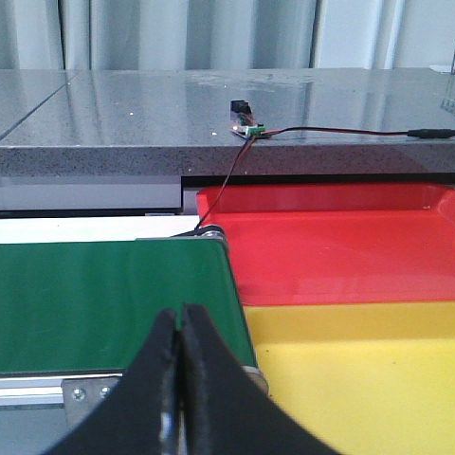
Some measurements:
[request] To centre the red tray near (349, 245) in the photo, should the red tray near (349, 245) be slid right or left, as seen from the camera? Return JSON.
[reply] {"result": "left"}
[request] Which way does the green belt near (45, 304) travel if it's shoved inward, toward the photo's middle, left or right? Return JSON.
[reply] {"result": "right"}
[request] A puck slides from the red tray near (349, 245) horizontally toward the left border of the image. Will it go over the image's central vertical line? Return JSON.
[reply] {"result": "yes"}
